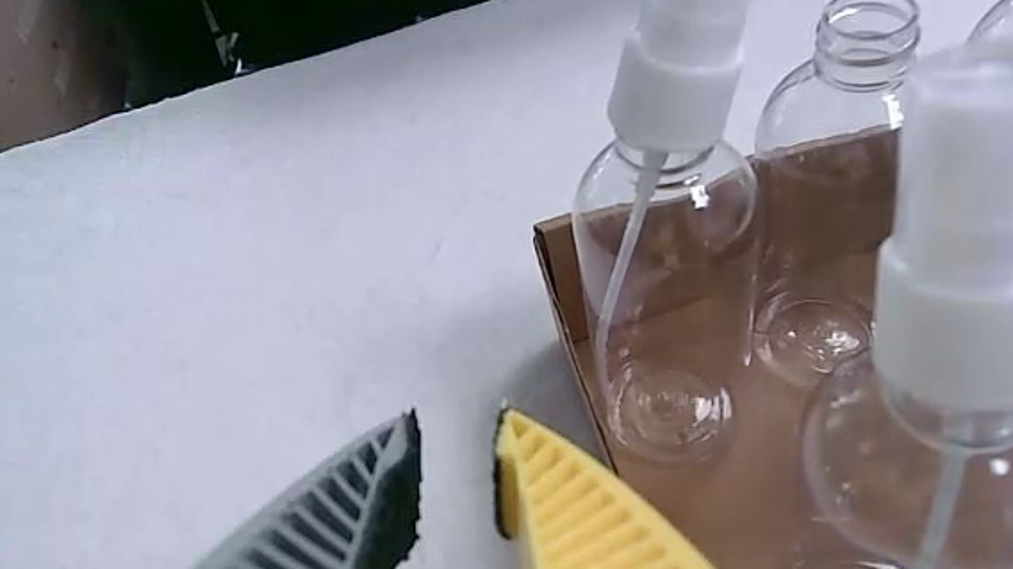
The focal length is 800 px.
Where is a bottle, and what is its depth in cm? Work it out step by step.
Pixel: (664, 227)
Opposite edges: (590, 166), (754, 175)
Apparent size = √((754 − 590)² + (175 − 166)²) = 164 px
Actual size ≈ 3.3 cm
Depth = focal length × actual size ÷ apparent size = 800 × 3.3 ÷ 164 = 16.1 cm
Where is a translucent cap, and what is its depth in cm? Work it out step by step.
Pixel: (680, 63)
Opposite edges: (642, 5), (742, 31)
Apparent size = √((742 − 642)² + (31 − 5)²) = 103 px
Actual size ≈ 1.8 cm
Depth = focal length × actual size ÷ apparent size = 800 × 1.8 ÷ 103 = 14.0 cm
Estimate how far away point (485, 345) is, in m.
0.27
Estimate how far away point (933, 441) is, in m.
0.11
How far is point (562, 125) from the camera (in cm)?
33.4
